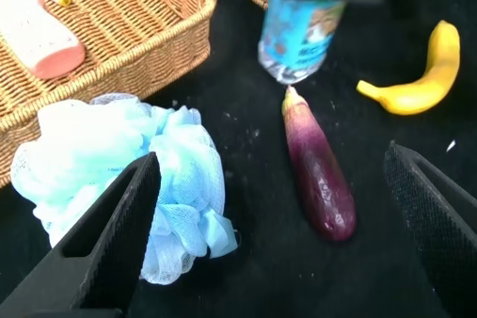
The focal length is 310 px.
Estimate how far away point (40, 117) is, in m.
0.17
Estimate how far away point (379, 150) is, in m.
0.33
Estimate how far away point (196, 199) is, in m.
0.20
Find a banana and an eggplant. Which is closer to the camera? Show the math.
Banana: pixel (406, 99), depth ≈ 33.9 cm
Eggplant: pixel (323, 187), depth ≈ 26.9 cm
Depths: 26.9 < 33.9
Closer to the camera: eggplant
